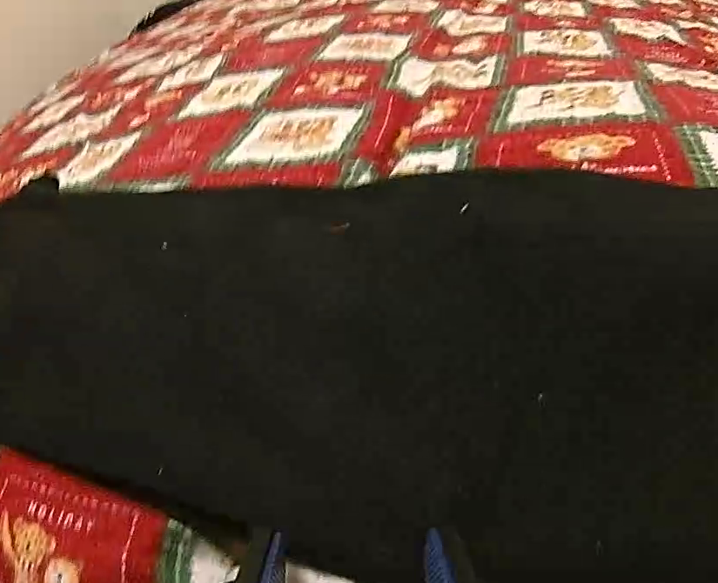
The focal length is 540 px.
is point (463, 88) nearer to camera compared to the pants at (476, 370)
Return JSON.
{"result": false}

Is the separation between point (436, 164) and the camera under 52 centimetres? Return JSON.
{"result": true}

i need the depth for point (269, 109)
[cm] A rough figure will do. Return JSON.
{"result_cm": 42}

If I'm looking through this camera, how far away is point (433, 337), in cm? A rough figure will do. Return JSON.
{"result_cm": 18}

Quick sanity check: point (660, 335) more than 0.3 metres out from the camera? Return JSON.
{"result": false}

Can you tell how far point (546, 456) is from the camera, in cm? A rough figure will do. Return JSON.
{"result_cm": 14}

